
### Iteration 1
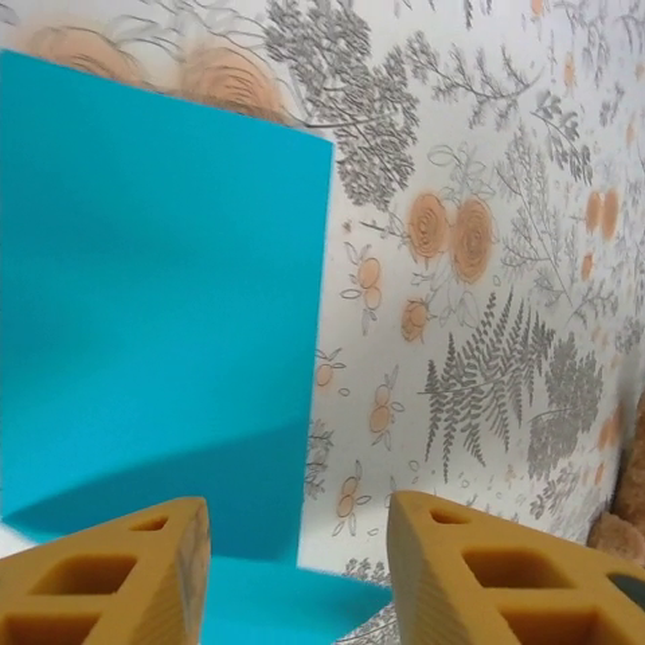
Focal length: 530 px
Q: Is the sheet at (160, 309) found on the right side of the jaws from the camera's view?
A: no
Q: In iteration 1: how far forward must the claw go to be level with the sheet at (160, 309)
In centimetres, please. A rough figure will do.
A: 6

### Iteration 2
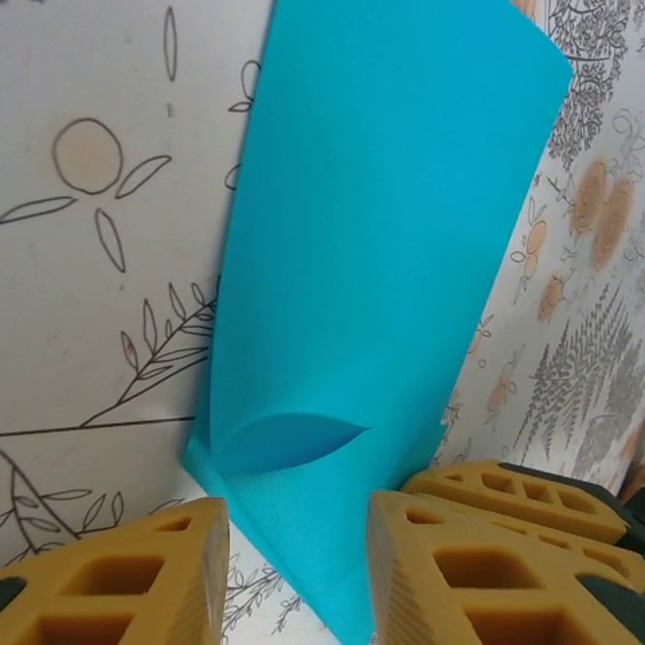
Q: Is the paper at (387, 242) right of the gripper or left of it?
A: right
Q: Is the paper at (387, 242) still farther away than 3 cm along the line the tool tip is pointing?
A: yes

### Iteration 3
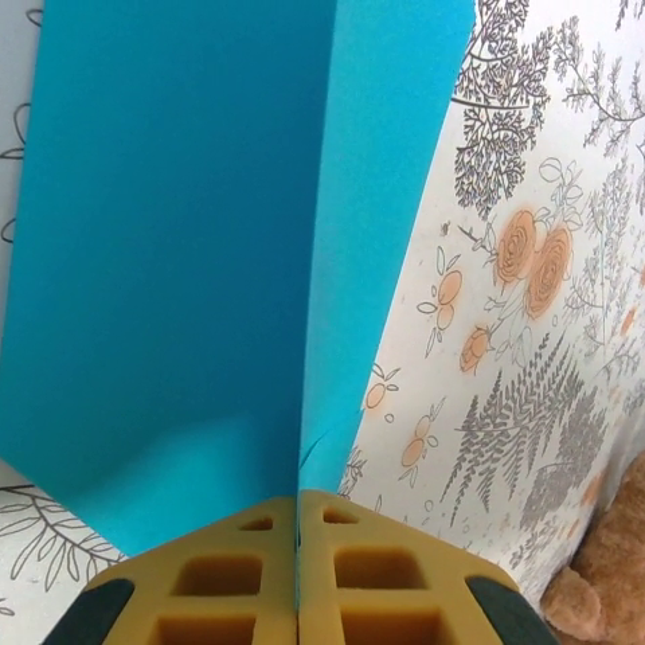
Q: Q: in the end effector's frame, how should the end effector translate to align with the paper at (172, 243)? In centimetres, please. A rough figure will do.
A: left by 2 / up by 5
